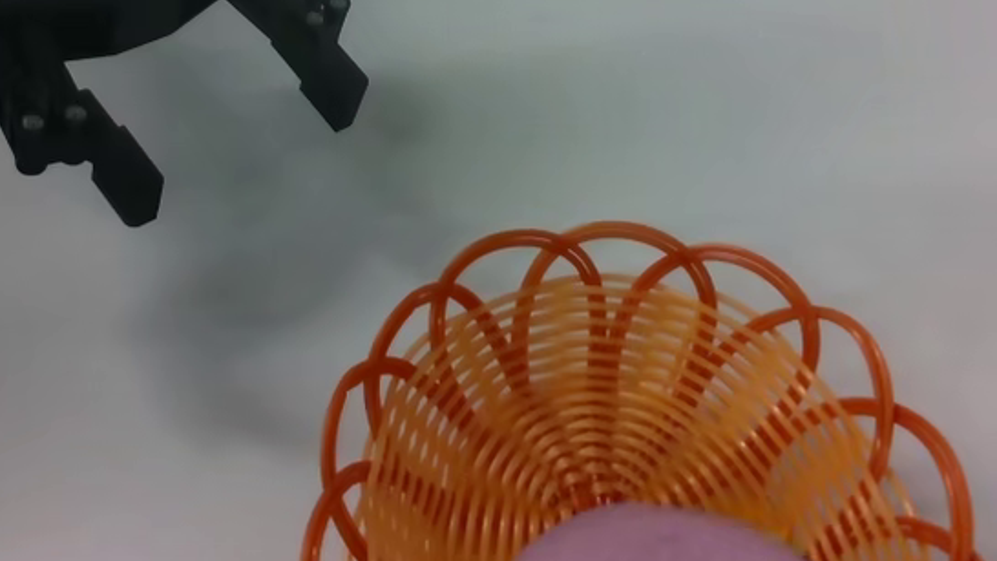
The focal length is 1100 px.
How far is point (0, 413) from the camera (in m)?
0.299
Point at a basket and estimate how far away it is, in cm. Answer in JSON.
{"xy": [552, 401], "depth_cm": 27.0}
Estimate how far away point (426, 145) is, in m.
0.362
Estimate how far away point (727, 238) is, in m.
0.323
